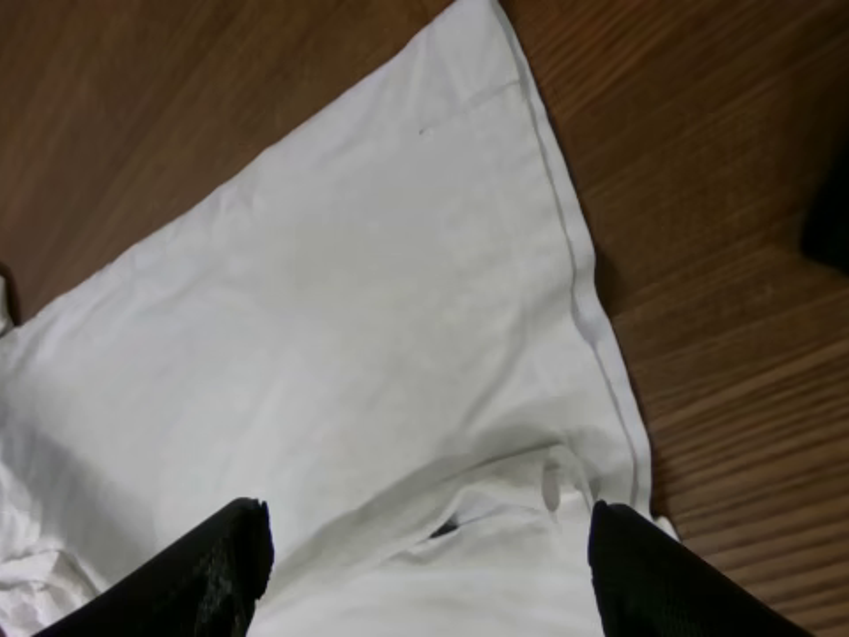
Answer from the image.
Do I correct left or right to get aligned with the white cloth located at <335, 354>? In the photo, the white cloth located at <335, 354> is found to the left of the gripper.
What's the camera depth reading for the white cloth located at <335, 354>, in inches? The depth of the white cloth located at <335, 354> is 11.9 inches.
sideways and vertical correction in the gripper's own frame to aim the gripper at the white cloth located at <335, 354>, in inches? Aligning the claw with the white cloth located at <335, 354> in gripper coordinates takes 2.0 inches to the left and 2.9 inches down.
